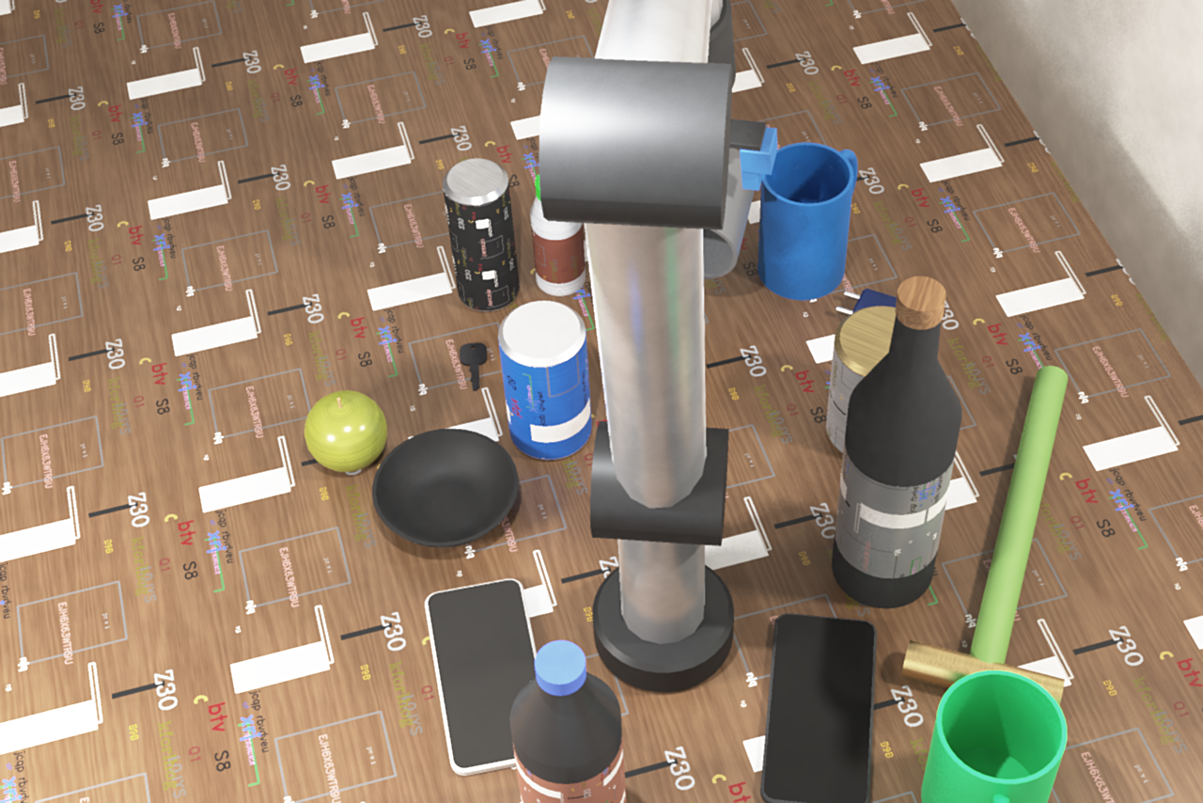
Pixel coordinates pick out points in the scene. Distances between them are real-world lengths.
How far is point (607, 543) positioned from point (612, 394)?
0.360 metres

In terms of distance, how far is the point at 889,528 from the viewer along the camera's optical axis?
1279 mm

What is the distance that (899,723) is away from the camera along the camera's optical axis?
129.5cm

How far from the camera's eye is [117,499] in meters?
1.446

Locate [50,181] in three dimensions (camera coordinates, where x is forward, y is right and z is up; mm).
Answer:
(1681, -505, 202)

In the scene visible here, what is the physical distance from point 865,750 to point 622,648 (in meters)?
0.183

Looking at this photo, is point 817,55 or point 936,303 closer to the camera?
point 936,303

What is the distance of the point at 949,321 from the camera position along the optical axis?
5.030 feet

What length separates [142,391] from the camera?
1.516 m

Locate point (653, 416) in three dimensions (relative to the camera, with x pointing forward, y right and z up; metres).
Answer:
(1.058, 0.030, -0.008)

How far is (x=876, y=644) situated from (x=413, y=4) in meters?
0.848

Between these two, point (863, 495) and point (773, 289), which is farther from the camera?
point (773, 289)

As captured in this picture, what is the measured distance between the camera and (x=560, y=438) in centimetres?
143.1

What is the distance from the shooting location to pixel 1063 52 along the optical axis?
1.773 metres

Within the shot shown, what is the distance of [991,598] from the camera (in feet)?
4.366

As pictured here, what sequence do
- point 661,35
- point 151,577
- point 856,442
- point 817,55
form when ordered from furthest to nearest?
point 817,55
point 151,577
point 856,442
point 661,35

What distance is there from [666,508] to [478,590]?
251mm
